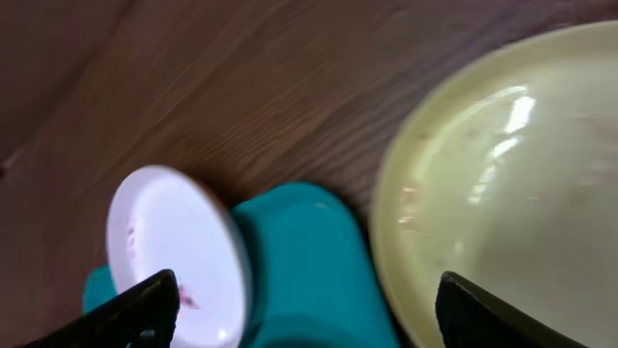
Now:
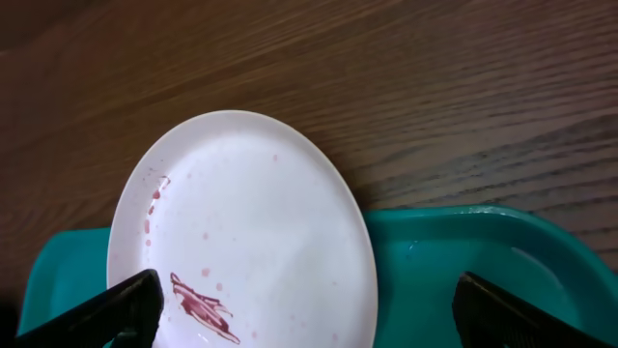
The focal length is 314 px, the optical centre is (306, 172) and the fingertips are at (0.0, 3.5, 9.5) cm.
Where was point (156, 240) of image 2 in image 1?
[140, 259]
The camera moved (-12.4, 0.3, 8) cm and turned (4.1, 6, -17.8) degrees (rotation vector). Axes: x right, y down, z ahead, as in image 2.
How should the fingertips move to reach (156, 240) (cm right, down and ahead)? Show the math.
Same point in image 1: (140, 259)
Lens distortion: small
With the camera's turn undone = (140, 259) rotated by (-4.1, -6, 17.8) degrees = (68, 225)
Disparity in x = 68 - 156 = -88 px
Pixels from centre = 68 - 306 = -238 px
Depth = (focal length × move right - pixels from centre × move ahead) / disparity = (314 × (-12.4) - (-238) × 8) / (-88) = (-3893.6 - (-1904)) / (-88) = -1989.6 / (-88) = 22.6 cm
Right of the camera = (x - centre x) × depth / focal length = (156 - 306) × 22.6 / 314 = -10.8 cm
Down from the camera = (y - centre y) × depth / focal length = (240 - 172) × 22.6 / 314 = 4.9 cm
From the fingertips = (right, down, depth) - fingertips = (-10.8, 4.9, 22.6) - (0.0, 3.5, 9.5) = (-10.8, 1.4, 13.1) cm
Between the fingers? no
